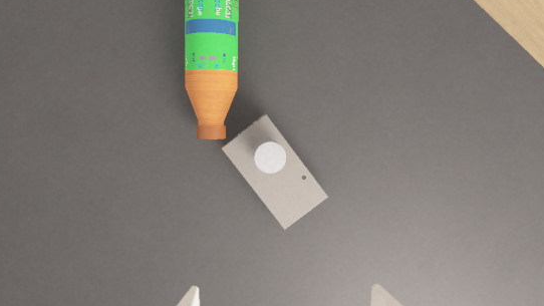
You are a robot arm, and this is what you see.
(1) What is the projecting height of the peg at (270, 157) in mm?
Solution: 49
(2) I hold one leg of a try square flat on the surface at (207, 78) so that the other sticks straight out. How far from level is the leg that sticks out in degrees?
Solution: 85
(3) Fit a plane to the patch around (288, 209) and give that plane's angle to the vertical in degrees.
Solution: 90
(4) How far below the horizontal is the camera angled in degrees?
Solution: 82
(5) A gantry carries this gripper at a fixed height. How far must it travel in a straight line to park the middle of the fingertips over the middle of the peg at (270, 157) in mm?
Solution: 28
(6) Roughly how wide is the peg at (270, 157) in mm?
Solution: 29
